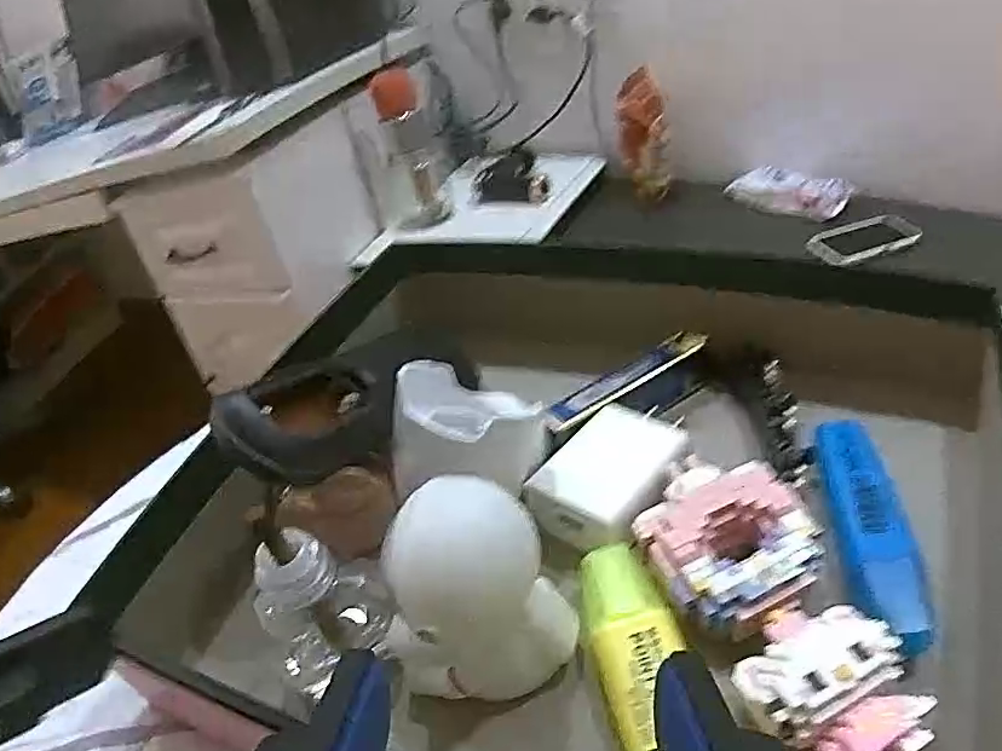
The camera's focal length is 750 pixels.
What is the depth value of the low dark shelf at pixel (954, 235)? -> 94.5 centimetres
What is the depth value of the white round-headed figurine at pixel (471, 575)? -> 18.8 centimetres
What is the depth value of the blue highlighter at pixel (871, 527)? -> 22.4 centimetres
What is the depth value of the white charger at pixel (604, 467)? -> 25.7 centimetres
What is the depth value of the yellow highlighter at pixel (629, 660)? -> 21.0 centimetres
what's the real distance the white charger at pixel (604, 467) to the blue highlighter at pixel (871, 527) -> 9.4 centimetres
